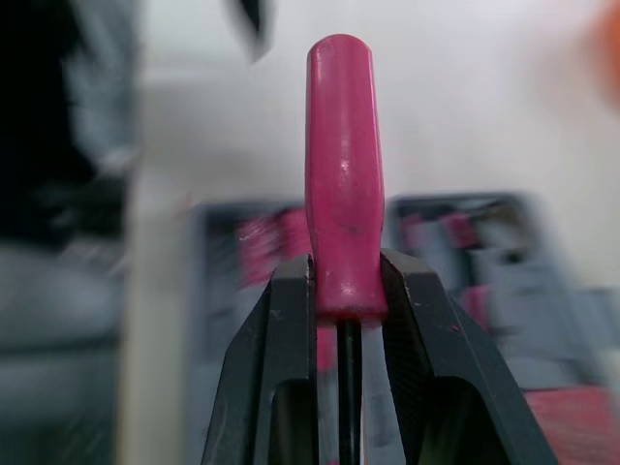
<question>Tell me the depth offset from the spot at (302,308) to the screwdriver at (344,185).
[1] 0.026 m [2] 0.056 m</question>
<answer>[1]</answer>
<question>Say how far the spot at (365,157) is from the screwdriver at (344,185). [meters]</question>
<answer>0.011 m</answer>
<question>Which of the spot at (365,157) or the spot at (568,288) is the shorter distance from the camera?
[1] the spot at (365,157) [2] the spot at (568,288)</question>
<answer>[1]</answer>
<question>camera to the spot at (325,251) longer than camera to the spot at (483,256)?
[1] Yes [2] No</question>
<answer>[2]</answer>
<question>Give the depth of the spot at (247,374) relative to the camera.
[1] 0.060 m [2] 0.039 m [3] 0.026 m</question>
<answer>[1]</answer>
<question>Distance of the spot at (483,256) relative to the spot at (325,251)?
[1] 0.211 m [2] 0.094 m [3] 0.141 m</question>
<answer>[1]</answer>
